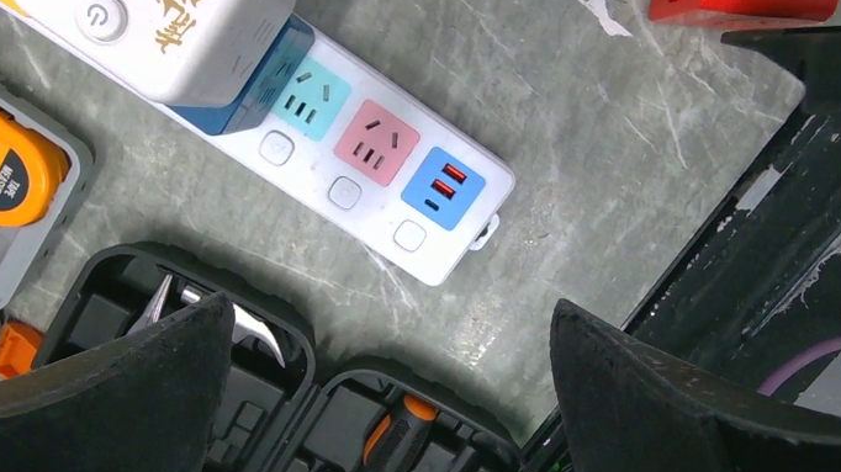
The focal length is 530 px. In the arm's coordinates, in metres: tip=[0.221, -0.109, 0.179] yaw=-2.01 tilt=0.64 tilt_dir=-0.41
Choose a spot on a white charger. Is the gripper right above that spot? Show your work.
White charger: pixel (173, 12)
Spot straight below the gripper: (408, 212)
Gap right in the image ≈ -0.063 m
Gap up in the image ≈ 0.080 m
Image right, in the arm's axes = (cos(yaw), sin(yaw)) = (cos(-2.01), sin(-2.01)) = (-0.425, -0.905)
Image up, in the arm's axes = (-sin(yaw), cos(yaw)) = (0.905, -0.425)
Move = gap right · image right + gap up · image up = -0.063 · (-0.425, -0.905) + 0.080 · (0.905, -0.425) = (0.099, 0.023) m
New position = tip + move = (0.221, -0.109) + (0.099, 0.023) = (0.320, -0.086) m
Length of the move = √(0.099² + 0.023²) = 0.102 m
Lined up (within 0.02 m)? 0.102 ≥ 0.02, so no
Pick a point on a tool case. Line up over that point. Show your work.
Tool case: pixel (300, 410)
Spot straight below the gripper: (408, 212)
Gap right in the image ≈ -0.065 m
Gap up in the image ≈ -0.125 m
Image right, in the arm's axes = (cos(yaw), sin(yaw)) = (cos(-2.01), sin(-2.01)) = (-0.425, -0.905)
Image up, in the arm's axes = (-sin(yaw), cos(yaw)) = (0.905, -0.425)
Move = gap right · image right + gap up · image up = -0.065 · (-0.425, -0.905) + (-0.125) · (0.905, -0.425) = (-0.086, 0.112) m
New position = tip + move = (0.221, -0.109) + (-0.086, 0.112) = (0.135, 0.003) m
Length of the move = √((-0.086)² + 0.112²) = 0.141 m
Lined up before the move (within 0.02 m)? 0.141 ≥ 0.02, so no
